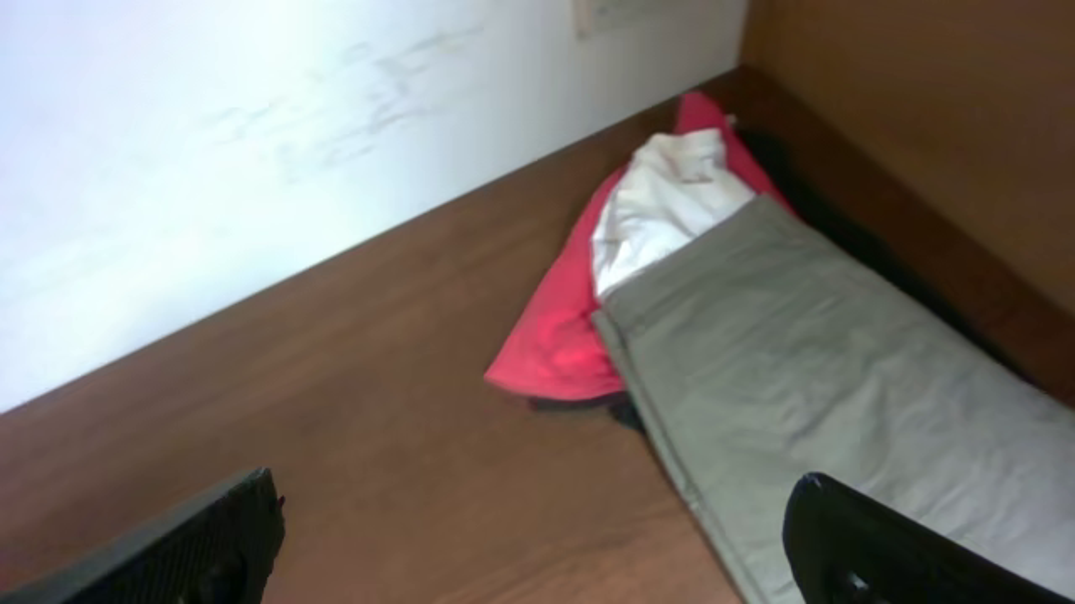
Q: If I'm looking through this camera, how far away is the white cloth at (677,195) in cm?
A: 54.3 centimeters
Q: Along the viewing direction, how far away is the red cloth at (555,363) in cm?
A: 50.9 centimeters
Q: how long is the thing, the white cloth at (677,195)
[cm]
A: 15.3 centimeters
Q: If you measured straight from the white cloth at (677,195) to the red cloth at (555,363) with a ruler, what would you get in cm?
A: 20.7 centimeters
